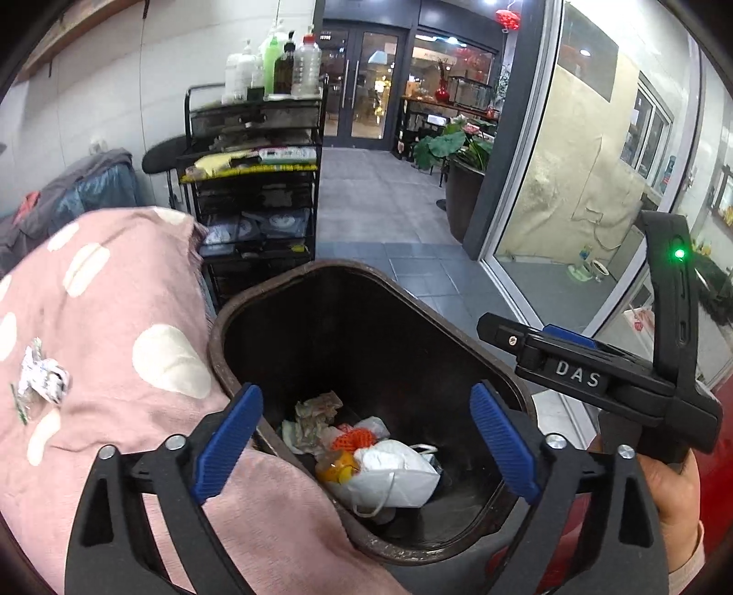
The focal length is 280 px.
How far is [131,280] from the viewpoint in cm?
19.4

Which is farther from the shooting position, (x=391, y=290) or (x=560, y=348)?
(x=391, y=290)

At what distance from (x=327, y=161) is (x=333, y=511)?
3.666 m

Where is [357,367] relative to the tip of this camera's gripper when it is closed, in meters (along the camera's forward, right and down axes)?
(0.314, -0.017, 0.062)

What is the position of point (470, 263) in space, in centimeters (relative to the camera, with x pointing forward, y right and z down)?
(160.2, 61.6, -26.0)

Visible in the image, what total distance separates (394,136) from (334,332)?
169.80 inches

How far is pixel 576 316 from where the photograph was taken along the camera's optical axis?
127.5cm

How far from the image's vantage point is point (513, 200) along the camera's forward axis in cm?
127.5

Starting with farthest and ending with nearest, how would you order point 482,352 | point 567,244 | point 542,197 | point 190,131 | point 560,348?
1. point 567,244
2. point 542,197
3. point 190,131
4. point 482,352
5. point 560,348

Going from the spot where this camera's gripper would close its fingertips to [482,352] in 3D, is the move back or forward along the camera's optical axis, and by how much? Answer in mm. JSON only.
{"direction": "forward", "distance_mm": 138}

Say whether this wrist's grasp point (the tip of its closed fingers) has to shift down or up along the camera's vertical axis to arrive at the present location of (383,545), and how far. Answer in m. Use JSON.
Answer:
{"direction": "down", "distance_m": 0.118}

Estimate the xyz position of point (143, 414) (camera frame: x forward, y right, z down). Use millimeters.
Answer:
(106, -120, 57)

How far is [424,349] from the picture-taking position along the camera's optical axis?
321 millimetres

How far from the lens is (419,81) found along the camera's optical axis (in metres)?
3.057

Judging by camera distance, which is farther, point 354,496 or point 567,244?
point 567,244

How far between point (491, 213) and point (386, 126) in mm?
3172

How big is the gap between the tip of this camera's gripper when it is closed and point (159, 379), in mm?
134

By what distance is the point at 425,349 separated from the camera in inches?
12.56

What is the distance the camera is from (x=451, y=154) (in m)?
1.726

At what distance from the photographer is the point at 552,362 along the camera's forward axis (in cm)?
10.4

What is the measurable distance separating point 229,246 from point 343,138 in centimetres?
389.3

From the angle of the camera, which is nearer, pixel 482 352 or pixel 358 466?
pixel 482 352

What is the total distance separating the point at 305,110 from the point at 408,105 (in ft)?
12.239

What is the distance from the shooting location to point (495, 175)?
1.272 m

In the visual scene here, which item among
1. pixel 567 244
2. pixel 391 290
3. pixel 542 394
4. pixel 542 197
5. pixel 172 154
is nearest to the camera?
pixel 391 290

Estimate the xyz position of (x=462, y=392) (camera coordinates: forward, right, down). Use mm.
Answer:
(303, 109, 98)

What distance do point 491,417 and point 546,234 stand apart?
1860mm
